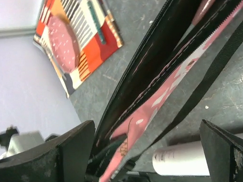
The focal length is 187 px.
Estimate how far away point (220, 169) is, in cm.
10.6
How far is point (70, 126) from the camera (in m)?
0.868
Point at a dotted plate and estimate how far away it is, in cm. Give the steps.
Pixel: (62, 37)
Opposite edges: (54, 16), (73, 70)
Apparent size = √((73 - 54)² + (70 - 16)²) = 57 px
Physical size ≈ 18.8 cm
Depth = focal length × physical size / apparent size = 187 × 18.8 / 57 = 61.7 cm
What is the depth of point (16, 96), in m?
0.775
